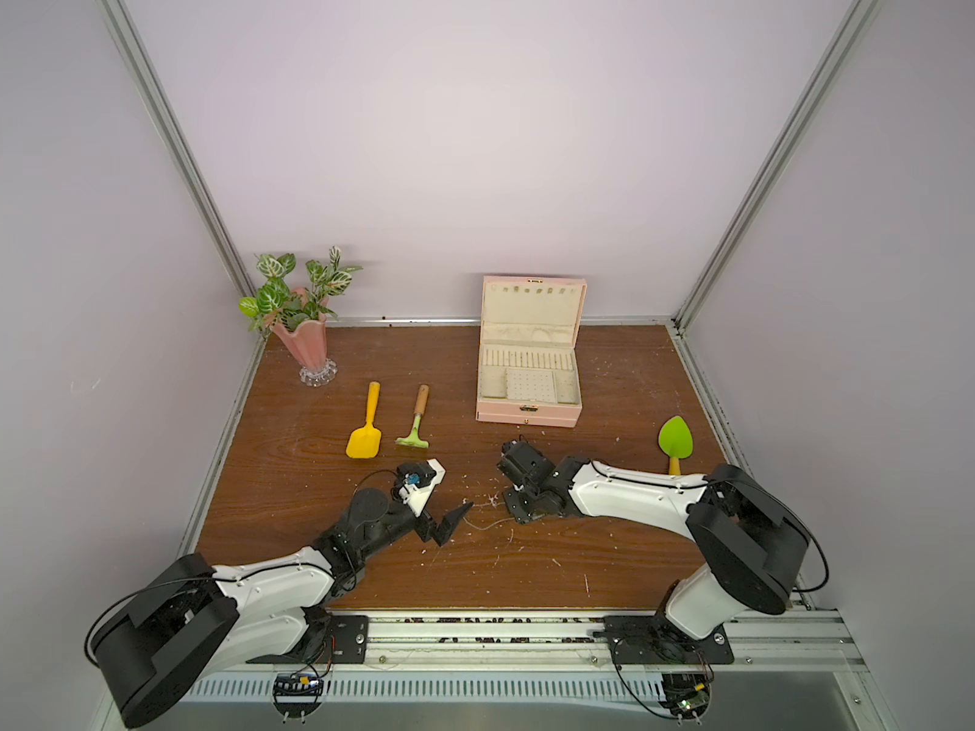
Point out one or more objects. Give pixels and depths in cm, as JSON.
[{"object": "pink jewelry box", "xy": [530, 368], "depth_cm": 104.9}, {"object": "plant in pink vase", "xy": [300, 316], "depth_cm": 96.6}]
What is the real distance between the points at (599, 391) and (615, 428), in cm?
10.5
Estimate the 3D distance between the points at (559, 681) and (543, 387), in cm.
54.6
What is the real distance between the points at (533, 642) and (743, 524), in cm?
44.4
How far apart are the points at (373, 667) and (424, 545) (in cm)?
20.9
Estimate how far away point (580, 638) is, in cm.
76.6
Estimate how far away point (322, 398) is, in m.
1.083
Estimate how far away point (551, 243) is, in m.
1.078
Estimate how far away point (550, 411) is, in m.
0.977
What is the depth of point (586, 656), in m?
0.741
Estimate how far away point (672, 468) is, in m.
0.939
